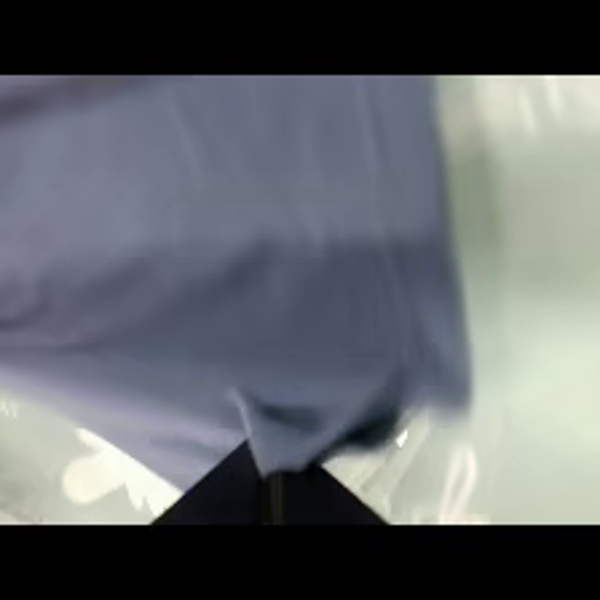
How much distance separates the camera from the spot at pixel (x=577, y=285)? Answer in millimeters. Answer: Looks like 154 mm.
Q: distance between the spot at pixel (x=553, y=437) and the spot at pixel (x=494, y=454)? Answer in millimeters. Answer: The distance is about 21 mm.
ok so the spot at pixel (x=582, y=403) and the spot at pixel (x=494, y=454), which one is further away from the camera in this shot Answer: The spot at pixel (x=494, y=454) is deeper.
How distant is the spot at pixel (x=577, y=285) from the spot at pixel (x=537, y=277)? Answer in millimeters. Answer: Close to 10 mm.
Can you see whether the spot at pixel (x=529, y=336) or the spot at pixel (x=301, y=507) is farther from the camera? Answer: The more distant is the spot at pixel (x=529, y=336).
